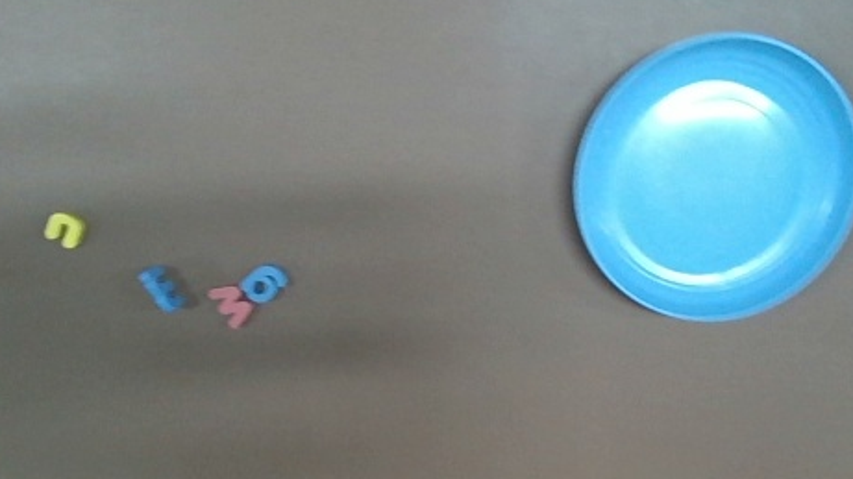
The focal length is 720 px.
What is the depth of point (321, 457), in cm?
60.5
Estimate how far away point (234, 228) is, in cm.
54.5
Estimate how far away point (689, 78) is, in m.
0.493
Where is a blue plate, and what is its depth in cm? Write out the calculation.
Location: (720, 165)
Edge pixels: (613, 282), (825, 70)
Size in pixels = sqrt((825 - 613)^2 + (282 - 70)^2) = 300 px
True size ≈ 19.8 cm
Depth = focal length * true size / size in pixels = 720 * 19.8 / 300 = 47.5 cm
